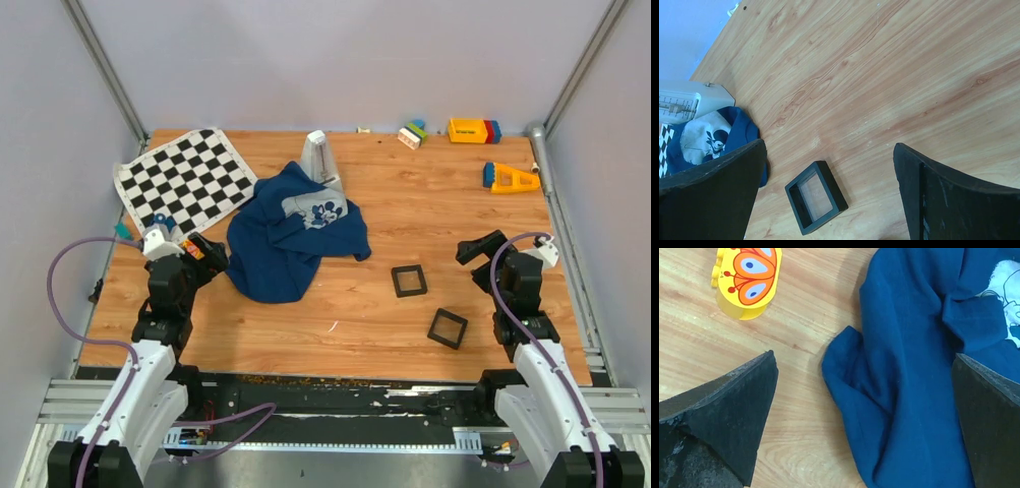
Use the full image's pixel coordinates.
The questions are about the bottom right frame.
Input: From the fingertips, how far forward (along the gripper axis) is the garment at (914,364) in inches? Roughly is fine. Tell me briefly.
Output: About 3in, forward only.
Input: How far away is the yellow butterfly block at (747,272) from the hand's fingertips in inches? Roughly is fine. Tell me briefly.
Output: Approximately 5in.
Input: How far should you strafe to line up with the garment at (914,364) in inches? Roughly is fine. Tell me briefly.
Output: Should be 2in right.
